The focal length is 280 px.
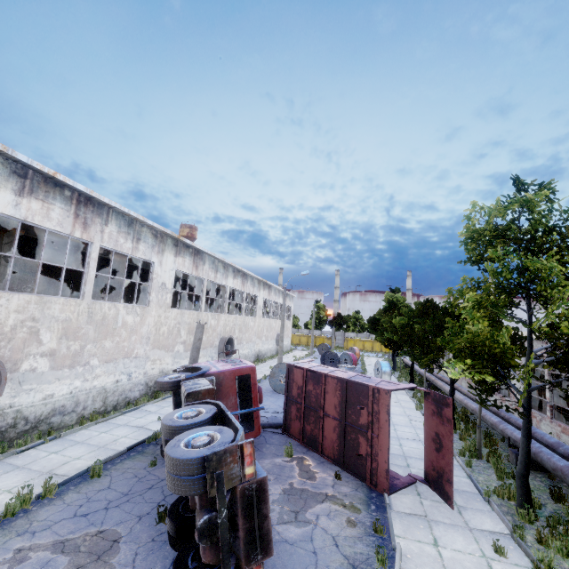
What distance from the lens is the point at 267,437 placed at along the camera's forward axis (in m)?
12.4

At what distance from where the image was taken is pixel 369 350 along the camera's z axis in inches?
2395

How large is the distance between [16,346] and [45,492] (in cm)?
533

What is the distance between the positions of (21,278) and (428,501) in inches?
1684

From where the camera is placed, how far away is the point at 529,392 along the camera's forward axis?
27.6ft

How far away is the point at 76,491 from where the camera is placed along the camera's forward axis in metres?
7.88

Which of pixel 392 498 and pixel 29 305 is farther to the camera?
pixel 29 305

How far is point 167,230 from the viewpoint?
56.3 ft

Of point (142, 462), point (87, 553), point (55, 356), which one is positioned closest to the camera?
point (87, 553)

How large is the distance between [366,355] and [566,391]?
4547 centimetres

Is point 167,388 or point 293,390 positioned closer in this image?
point 167,388

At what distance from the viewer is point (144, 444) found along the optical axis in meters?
11.0

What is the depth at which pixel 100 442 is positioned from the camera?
10906 millimetres

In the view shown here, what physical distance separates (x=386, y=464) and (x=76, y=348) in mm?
12907

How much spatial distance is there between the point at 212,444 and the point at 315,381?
23.3ft

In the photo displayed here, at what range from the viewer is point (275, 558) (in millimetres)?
6086

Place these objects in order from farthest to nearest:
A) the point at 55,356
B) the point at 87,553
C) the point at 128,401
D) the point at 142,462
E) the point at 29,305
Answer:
the point at 128,401 → the point at 55,356 → the point at 29,305 → the point at 142,462 → the point at 87,553

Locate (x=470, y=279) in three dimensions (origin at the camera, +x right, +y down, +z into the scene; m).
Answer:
(5.87, -0.15, 8.97)

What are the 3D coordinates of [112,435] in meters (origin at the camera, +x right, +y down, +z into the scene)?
(-7.02, 6.15, 11.60)

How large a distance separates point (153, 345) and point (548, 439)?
19.1m

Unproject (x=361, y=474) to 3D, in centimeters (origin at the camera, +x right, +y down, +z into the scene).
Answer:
(253, 625, 937)

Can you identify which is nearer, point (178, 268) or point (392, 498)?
point (392, 498)

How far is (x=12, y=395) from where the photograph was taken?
1005cm
